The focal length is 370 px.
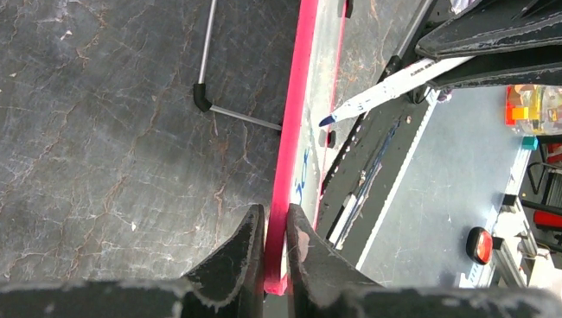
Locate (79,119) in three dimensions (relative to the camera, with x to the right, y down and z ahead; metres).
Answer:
(-0.146, -0.029, 0.271)

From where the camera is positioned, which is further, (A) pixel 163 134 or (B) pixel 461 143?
(B) pixel 461 143

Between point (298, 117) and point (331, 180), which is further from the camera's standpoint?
point (331, 180)

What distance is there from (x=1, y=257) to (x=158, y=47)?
0.189m

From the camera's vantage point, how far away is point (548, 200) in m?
4.232

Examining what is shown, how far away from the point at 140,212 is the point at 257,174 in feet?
0.400

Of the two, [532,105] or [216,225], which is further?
[532,105]

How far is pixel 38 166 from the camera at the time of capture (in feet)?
0.835

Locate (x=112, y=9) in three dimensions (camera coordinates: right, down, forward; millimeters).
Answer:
(-127, -113, 283)

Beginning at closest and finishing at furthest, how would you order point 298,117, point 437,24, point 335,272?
1. point 335,272
2. point 298,117
3. point 437,24

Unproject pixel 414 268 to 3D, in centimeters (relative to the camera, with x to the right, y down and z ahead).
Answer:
(21.4, 17.5, 59.4)

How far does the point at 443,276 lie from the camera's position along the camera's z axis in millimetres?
664

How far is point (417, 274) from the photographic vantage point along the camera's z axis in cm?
60.1

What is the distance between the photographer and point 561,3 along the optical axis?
0.146 metres

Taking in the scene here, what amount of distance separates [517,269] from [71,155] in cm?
97.2

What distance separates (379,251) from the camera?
1.731 ft

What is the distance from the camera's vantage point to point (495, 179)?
32.09 inches

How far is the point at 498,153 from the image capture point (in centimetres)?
82.0

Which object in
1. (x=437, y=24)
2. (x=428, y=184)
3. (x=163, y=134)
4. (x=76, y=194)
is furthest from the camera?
(x=428, y=184)

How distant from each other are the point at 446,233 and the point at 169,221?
52.8 centimetres

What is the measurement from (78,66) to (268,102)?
17.7 centimetres

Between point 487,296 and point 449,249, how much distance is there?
0.716m

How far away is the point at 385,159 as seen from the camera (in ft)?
1.731
